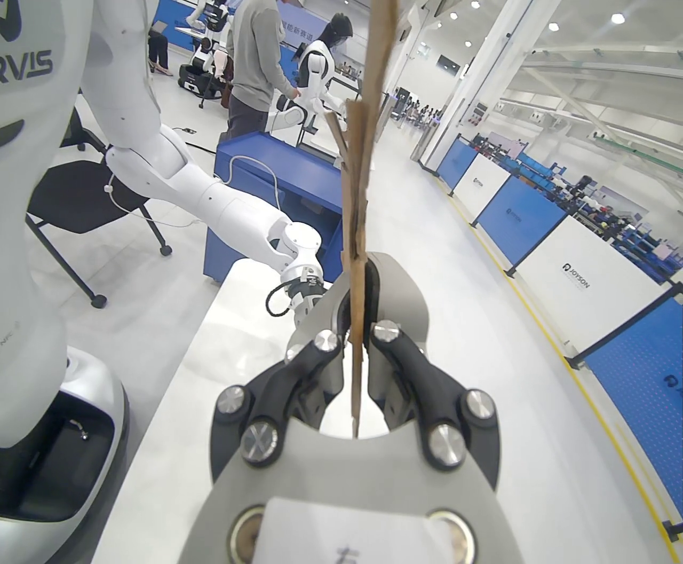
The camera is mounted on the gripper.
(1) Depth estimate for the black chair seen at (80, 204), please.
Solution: Approx. 39.5 inches.
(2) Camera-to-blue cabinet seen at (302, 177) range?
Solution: Approx. 47.2 inches.
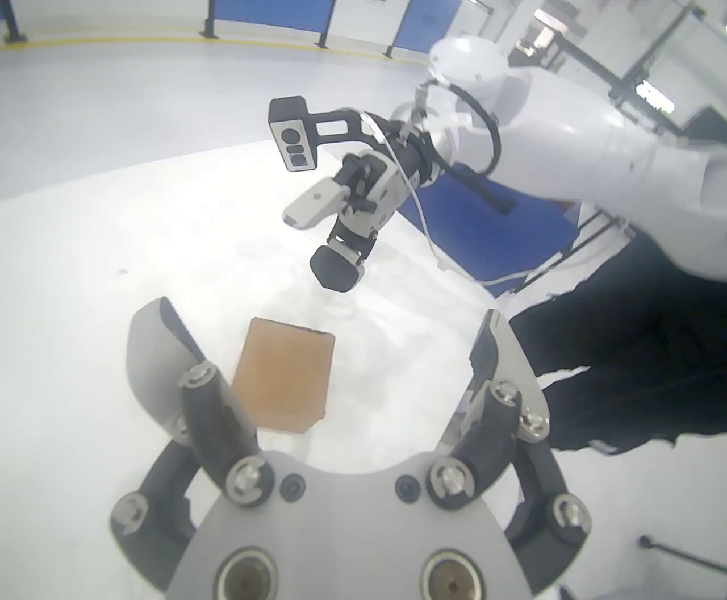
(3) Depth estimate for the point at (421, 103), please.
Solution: Approx. 8.9 inches.
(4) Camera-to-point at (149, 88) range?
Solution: Approx. 63.7 inches.
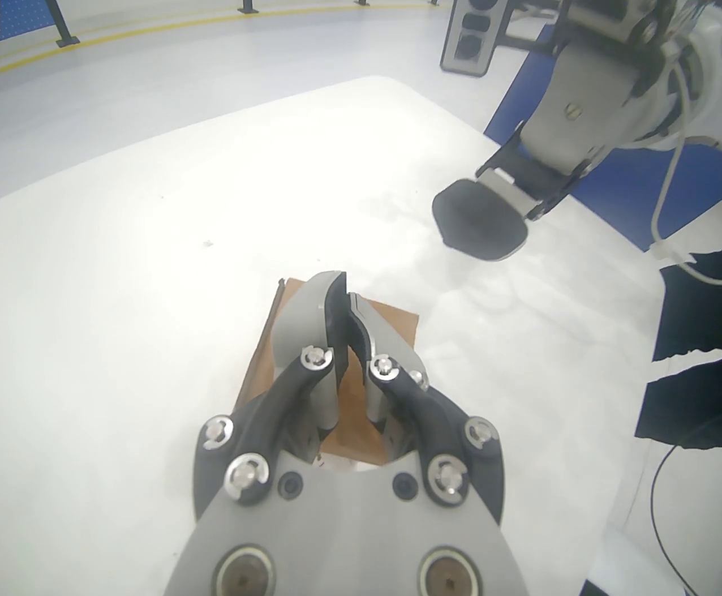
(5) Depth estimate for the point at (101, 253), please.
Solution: Approx. 8.8 inches.
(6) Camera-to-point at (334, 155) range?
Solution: Approx. 13.9 inches.
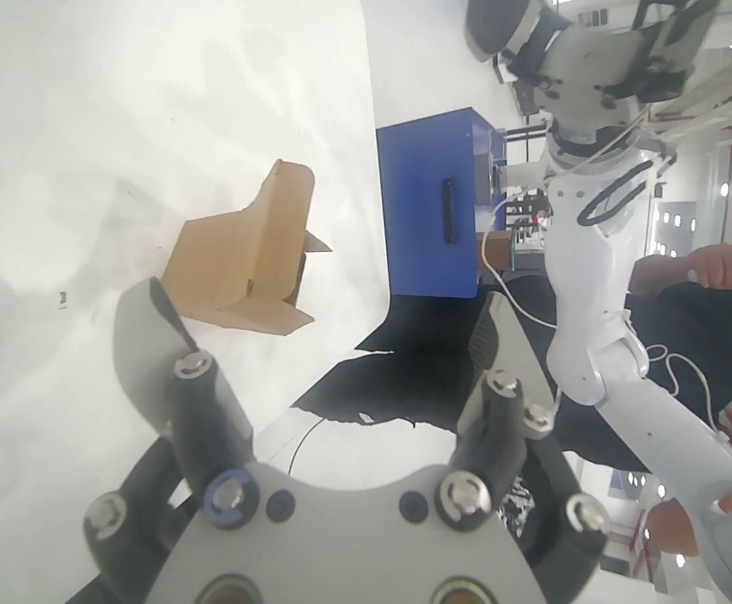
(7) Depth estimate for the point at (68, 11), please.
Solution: Approx. 6.8 inches.
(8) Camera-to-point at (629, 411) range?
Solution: Approx. 16.6 inches.
